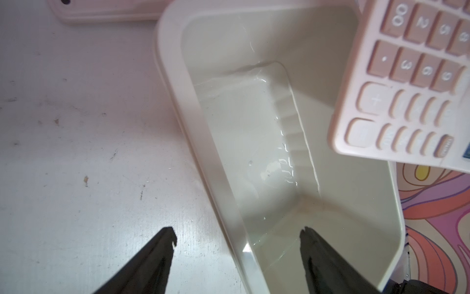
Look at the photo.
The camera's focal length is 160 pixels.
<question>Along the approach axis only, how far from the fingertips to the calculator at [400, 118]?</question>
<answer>about 1.7 inches</answer>
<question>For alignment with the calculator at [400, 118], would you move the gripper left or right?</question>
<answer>right</answer>
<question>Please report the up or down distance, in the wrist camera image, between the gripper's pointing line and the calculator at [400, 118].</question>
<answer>2.1 inches up</answer>
